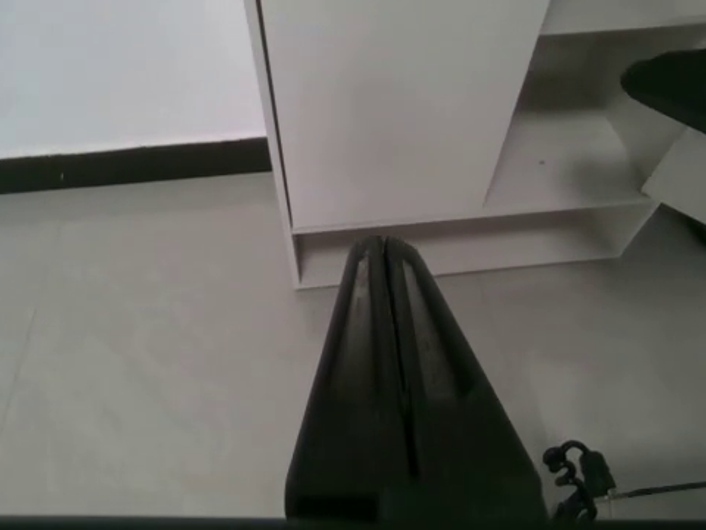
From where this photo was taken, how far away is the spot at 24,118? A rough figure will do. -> 0.76 m
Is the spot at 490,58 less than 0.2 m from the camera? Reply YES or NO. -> NO
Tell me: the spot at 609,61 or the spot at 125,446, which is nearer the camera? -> the spot at 125,446
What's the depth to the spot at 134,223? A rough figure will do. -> 0.83 m
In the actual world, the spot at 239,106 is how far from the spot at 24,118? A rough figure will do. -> 0.34 m
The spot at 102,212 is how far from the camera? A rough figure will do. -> 0.84 m
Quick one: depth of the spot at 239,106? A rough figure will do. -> 0.80 m
